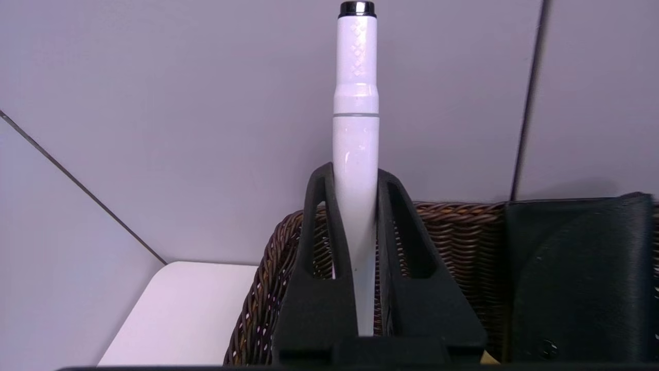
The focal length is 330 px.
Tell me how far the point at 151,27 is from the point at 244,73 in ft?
0.194

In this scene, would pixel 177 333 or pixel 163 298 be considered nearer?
pixel 177 333

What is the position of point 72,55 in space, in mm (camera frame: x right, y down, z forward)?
(-173, -87, 224)

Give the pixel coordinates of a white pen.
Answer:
(355,103)

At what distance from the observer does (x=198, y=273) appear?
1.323 ft

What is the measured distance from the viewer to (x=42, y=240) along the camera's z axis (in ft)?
1.028

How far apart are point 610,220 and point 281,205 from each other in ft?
0.740

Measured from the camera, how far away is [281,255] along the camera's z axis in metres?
0.256

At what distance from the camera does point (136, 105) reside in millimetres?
245

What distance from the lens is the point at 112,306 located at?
376 millimetres

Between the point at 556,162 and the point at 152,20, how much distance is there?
0.256 m

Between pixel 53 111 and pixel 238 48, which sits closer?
pixel 238 48

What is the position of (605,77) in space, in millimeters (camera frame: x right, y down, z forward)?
(137, -52, 161)

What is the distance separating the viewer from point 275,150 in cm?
24.7

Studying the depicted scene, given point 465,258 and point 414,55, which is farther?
point 465,258

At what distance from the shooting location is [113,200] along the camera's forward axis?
1.156 feet

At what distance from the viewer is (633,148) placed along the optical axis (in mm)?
185

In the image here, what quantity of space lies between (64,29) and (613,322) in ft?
1.165
